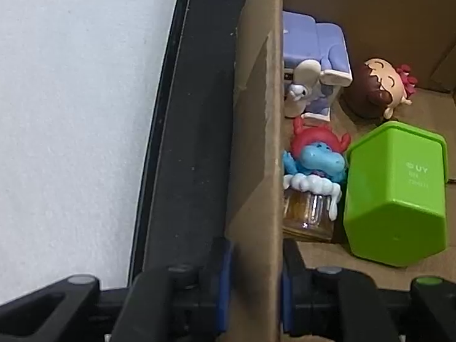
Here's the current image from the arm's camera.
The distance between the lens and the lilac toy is 9.2 inches.
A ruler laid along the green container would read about 2.9 inches.
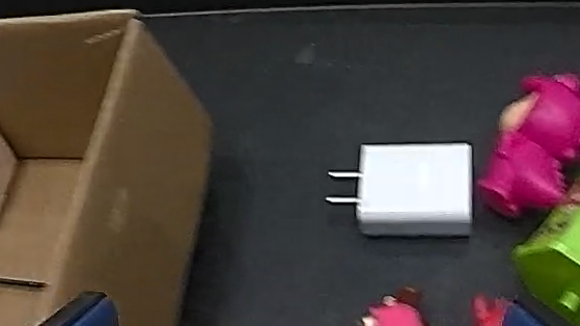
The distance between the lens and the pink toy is 12.6 inches.
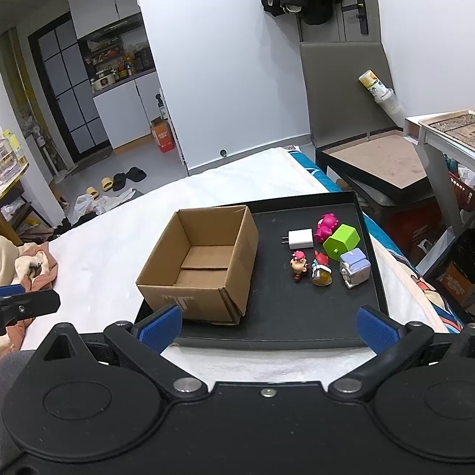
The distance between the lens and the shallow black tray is 14.5 inches.
